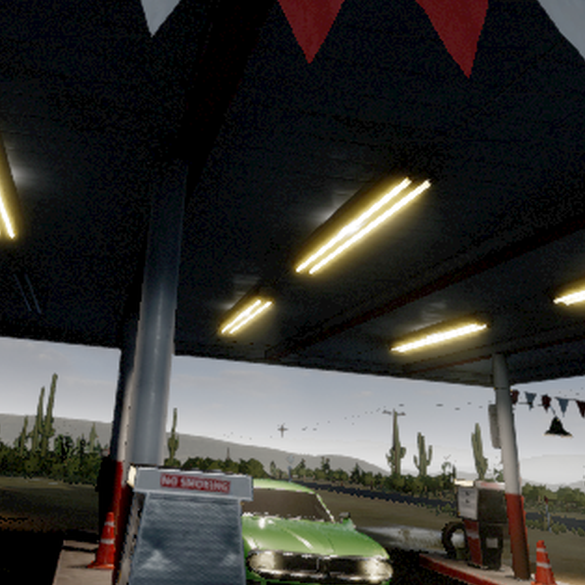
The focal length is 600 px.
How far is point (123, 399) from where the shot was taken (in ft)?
33.4

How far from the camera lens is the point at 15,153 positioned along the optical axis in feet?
16.7

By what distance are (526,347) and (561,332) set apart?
973mm

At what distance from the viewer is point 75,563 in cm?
859

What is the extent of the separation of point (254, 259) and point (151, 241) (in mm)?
3558

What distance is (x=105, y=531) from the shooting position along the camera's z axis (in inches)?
340

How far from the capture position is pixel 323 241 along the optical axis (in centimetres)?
697

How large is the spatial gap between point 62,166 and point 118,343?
9.25 metres

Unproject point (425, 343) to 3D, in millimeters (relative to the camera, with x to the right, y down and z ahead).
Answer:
(2433, 908, 12300)

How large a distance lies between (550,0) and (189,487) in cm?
279

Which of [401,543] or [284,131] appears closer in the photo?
[284,131]

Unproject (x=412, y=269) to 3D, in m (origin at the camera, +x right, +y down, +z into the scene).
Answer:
(1.52, -0.35, 8.33)

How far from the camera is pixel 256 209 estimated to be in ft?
20.9

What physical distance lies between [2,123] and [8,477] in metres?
38.9

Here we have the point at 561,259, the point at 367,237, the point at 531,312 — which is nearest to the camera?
the point at 367,237

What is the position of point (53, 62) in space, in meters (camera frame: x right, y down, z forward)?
(-1.65, -1.60, 3.78)

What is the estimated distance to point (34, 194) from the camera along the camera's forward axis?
6.00 meters

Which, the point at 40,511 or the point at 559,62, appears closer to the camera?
the point at 559,62

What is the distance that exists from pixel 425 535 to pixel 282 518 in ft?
40.4

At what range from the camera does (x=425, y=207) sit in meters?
6.30

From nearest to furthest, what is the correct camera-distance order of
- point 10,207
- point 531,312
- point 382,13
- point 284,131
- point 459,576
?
point 382,13, point 284,131, point 10,207, point 531,312, point 459,576

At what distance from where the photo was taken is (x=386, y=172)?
5513 mm
